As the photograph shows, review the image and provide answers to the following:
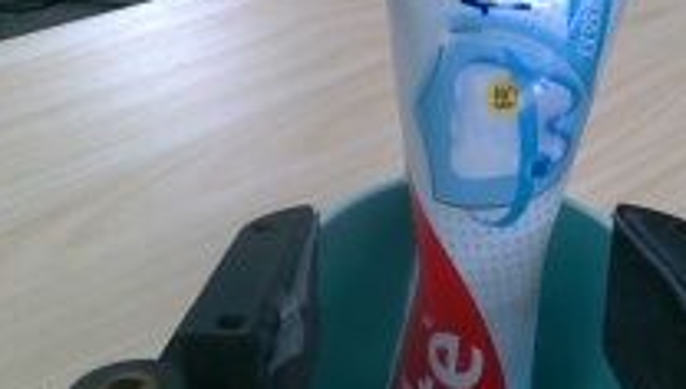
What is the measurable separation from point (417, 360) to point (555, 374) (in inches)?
2.45

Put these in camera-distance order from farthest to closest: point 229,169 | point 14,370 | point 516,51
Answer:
1. point 229,169
2. point 14,370
3. point 516,51

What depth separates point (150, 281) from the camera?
0.247 metres

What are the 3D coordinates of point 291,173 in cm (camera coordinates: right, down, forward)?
(-1.9, -0.8, 28.2)

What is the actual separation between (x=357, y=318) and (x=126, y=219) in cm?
12.3

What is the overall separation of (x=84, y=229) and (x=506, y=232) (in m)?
0.188

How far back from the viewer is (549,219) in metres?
0.111

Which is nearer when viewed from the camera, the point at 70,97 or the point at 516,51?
the point at 516,51

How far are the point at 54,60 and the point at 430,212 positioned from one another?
247 millimetres

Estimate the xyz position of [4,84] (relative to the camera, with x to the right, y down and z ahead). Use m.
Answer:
(-0.135, -0.044, 0.300)

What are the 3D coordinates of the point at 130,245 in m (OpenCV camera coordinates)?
(-0.074, 0.018, 0.255)

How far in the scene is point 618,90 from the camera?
0.329 m

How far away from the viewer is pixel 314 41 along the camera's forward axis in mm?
333

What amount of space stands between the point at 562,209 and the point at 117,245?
0.534 feet

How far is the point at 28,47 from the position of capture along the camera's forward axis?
315mm

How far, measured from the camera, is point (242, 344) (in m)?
0.073

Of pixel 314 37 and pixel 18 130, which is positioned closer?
pixel 18 130

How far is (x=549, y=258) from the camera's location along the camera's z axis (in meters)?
0.161

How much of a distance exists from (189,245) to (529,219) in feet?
0.558

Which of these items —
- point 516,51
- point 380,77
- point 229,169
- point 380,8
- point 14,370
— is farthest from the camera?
point 380,8

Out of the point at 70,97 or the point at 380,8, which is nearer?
the point at 70,97

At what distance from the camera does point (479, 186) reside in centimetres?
10.8

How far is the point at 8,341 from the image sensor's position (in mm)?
230
